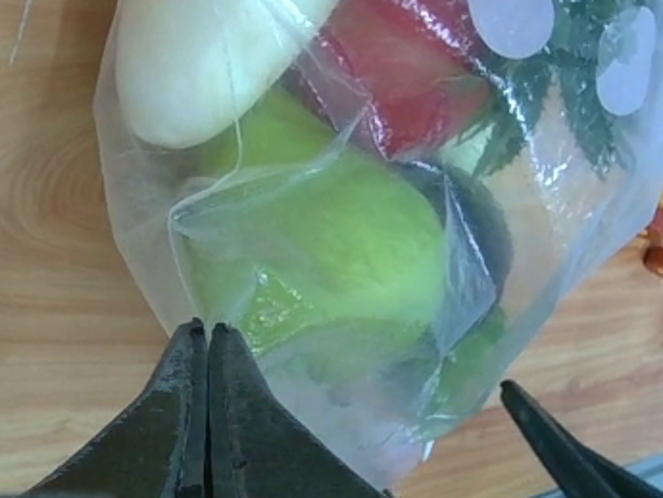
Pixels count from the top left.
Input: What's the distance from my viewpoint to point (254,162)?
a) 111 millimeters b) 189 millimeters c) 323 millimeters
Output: b)
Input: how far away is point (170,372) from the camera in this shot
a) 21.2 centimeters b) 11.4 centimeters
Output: b)
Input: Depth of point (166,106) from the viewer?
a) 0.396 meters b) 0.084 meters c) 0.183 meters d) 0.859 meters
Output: c)
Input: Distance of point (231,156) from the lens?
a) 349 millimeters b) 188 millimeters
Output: b)
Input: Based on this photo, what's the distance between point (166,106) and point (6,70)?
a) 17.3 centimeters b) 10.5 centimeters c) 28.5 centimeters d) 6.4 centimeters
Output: d)
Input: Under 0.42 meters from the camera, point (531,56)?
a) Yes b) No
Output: a)
